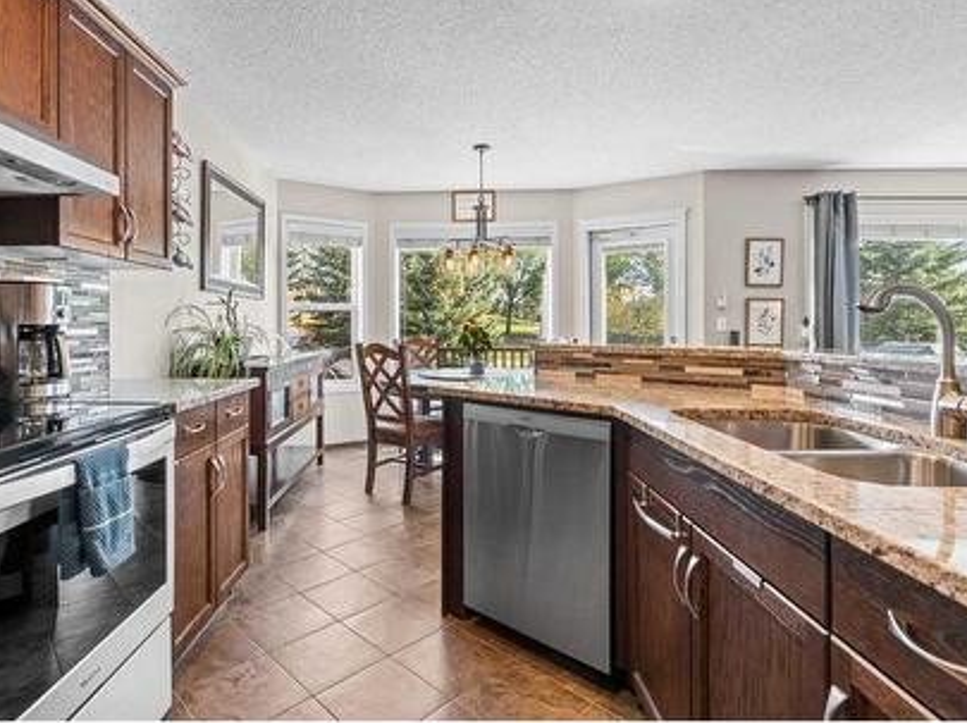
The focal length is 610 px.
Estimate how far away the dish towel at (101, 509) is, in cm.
138.6
